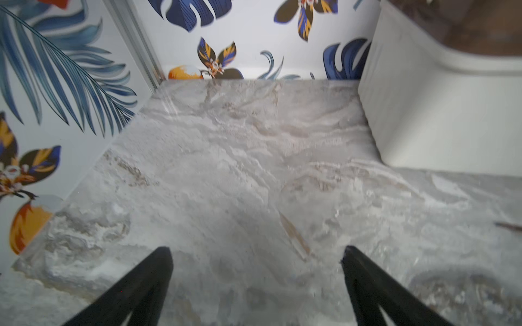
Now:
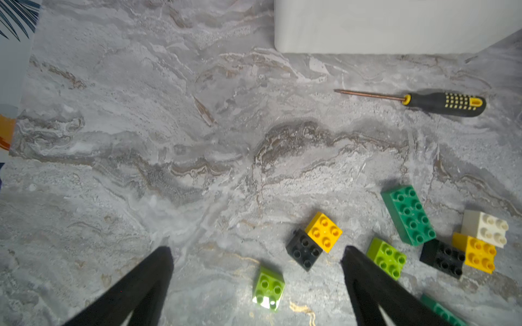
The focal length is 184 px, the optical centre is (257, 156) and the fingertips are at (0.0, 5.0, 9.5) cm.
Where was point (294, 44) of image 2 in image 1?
[414, 158]
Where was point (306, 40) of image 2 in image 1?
[432, 154]
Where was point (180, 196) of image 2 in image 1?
out of view
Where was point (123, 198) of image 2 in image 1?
out of view
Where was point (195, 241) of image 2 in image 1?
out of view
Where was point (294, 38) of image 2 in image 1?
[416, 152]
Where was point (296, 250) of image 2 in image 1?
out of view
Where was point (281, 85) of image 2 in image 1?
[403, 207]
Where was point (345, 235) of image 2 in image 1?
out of view
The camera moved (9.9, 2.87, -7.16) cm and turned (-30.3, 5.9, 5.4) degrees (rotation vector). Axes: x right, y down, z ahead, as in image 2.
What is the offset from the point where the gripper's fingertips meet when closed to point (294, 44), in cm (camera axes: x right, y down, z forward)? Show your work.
Same point in image 1: (414, 158)
Lens distortion: small
Without the rotation = (414, 158) rotated by (30.3, -5.9, -5.4) degrees = (401, 39)
Parallax in x = 401 - 294 = 107 px
Pixels from centre = 401 - 257 = 144 px
Depth = (focal length * move right - pixels from centre * move ahead) / parallax = (184 * 9.9 - 144 * (-7.16)) / 107 = (1821.6 - (-1031.04)) / 107 = 2852.64 / 107 = 26.7 cm
Right of the camera ~ 5.3 cm
Down from the camera ~ -15.3 cm
From the fingertips = (right, down, depth) - fingertips = (5.3, -15.3, 26.7) - (0.0, 5.0, 9.5) = (5.3, -20.3, 17.2) cm
Between the fingers? no
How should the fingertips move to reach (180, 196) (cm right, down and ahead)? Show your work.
Same point in image 1: out of view, so can't triangulate
Estimated depth ~ 25.7 cm
Right of the camera ~ -10.8 cm
Down from the camera ~ 5.4 cm
From the fingertips = (right, down, depth) - fingertips = (-10.8, 5.4, 25.7) - (0.0, 5.0, 9.5) = (-10.8, 0.4, 16.2) cm
Between the fingers? no
